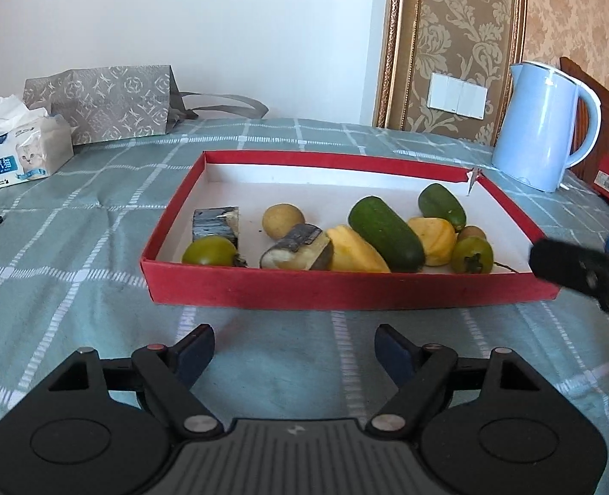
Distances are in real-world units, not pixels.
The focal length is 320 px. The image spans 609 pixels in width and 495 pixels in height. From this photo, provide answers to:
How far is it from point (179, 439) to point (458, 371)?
80 mm

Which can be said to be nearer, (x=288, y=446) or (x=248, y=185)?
(x=288, y=446)

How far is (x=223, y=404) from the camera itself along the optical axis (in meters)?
0.132

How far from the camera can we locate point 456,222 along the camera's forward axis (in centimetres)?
24.1

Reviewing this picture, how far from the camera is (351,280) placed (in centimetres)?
17.0

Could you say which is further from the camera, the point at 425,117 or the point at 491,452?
the point at 425,117

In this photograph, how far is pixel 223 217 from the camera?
20.1cm

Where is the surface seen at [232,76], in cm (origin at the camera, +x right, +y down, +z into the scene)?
(-17.1, -41.2, 67.9)

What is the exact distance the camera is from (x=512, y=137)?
0.475m

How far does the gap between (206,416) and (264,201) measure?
0.808ft

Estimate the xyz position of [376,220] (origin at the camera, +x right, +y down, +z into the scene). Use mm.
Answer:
(53, -20, 231)

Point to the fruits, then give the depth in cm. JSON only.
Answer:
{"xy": [385, 233], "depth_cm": 22.2}

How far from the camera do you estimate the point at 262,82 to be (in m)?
0.698

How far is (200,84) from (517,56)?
835 mm

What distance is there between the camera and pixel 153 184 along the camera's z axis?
317 mm

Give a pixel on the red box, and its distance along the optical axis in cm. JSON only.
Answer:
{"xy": [341, 288], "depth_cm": 17.5}

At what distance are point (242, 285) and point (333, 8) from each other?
745mm

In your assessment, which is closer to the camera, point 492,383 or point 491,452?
point 491,452

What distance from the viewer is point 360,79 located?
0.717 metres
